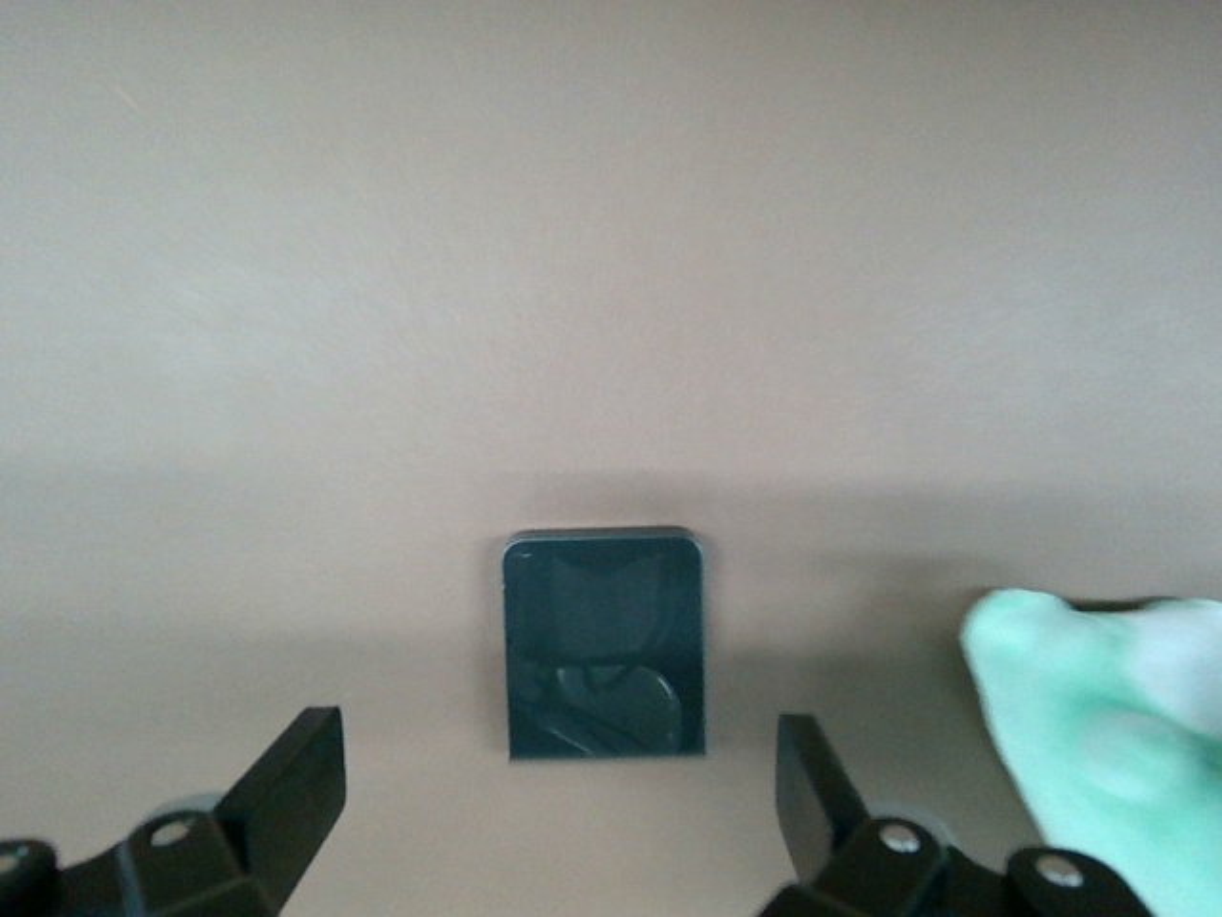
### Could you tell me the width of the phone? A rough figure will do. Tell me briefly.
Something like 8 cm.

### Camera distance of the phone? A rough figure will do. Answer in a sentence.
Its depth is about 28 cm.

